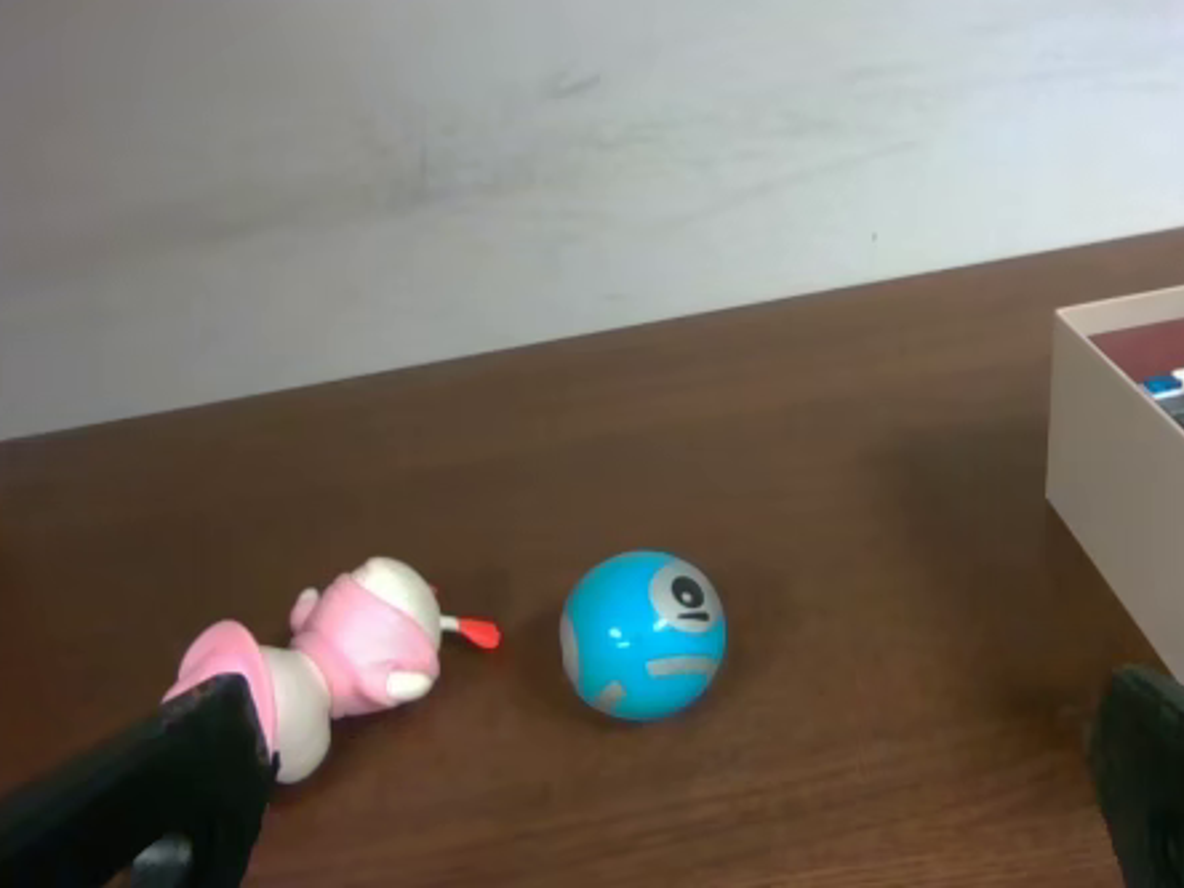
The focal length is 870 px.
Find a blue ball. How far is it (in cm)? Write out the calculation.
Pixel: (641, 620)
Endpoints: (642, 553), (642, 718)
Size in pixels = 718 - 553 = 165 px
Actual size ≈ 5.5 cm
Distance from the camera = focal length · actual size / size in pixels = 870 · 5.5 / 165 = 29.0 cm
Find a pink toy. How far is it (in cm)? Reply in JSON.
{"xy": [356, 665], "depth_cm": 32.0}
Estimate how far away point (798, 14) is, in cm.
54.0
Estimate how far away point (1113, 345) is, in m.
0.35
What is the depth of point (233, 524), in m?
0.49
